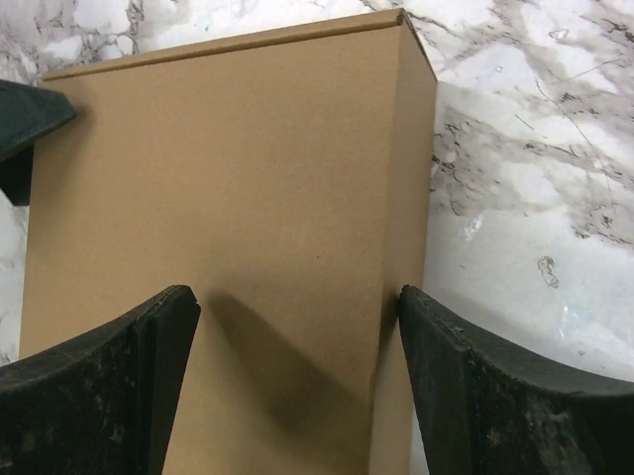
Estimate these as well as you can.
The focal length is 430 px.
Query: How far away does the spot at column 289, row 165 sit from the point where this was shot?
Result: Roughly 149 mm
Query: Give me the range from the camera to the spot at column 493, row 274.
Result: Roughly 176 mm
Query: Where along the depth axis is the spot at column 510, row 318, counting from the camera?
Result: Roughly 172 mm
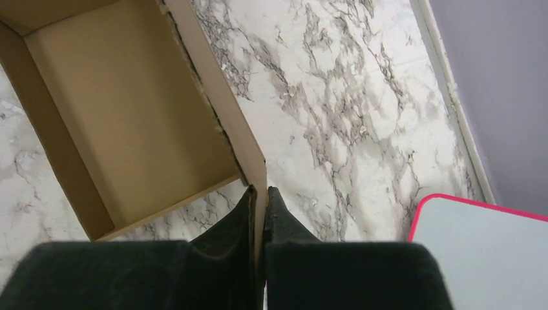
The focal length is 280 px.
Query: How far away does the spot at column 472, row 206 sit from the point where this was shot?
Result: Roughly 335 mm
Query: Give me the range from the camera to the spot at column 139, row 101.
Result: Roughly 331 mm
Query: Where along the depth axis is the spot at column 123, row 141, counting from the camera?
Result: Roughly 325 mm
